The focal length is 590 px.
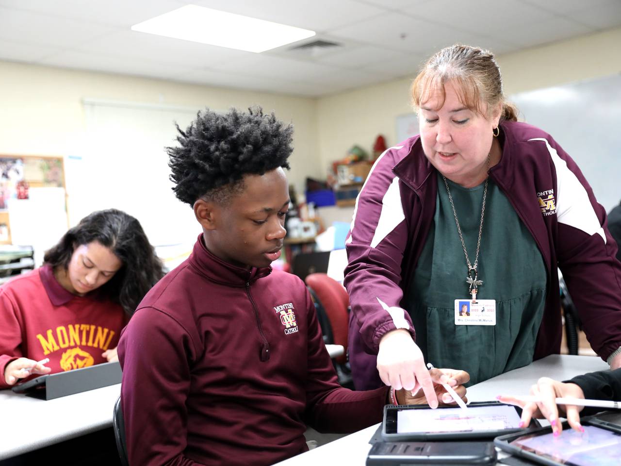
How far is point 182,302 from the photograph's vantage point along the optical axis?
1181 millimetres

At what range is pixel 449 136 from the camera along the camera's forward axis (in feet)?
4.17

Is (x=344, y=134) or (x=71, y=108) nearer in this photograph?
(x=71, y=108)

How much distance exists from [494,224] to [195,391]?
759 mm

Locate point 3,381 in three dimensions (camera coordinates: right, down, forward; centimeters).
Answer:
(-93, 45, 179)

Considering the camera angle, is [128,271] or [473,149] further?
[128,271]

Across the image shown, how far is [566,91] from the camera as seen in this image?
16.8 ft

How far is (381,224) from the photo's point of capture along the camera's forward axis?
1.34 meters

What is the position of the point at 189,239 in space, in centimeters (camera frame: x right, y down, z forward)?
(-117, 6, 577)

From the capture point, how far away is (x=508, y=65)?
547cm

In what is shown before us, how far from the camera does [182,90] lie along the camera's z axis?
5.74m

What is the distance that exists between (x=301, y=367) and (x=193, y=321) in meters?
0.31

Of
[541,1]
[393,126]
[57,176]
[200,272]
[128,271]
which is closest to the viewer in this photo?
[200,272]

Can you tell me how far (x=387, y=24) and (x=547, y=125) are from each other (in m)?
1.87

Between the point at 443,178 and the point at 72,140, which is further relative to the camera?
the point at 72,140

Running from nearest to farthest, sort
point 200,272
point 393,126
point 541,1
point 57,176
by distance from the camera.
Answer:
point 200,272
point 541,1
point 57,176
point 393,126

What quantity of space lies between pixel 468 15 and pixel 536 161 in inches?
128

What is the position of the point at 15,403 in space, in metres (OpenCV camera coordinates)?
(-0.85, 0.49, 1.70)

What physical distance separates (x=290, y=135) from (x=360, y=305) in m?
0.42

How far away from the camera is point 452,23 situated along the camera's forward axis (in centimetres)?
444

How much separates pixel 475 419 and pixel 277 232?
52 cm

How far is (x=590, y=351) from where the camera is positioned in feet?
14.8

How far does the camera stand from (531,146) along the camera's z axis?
1.40 m
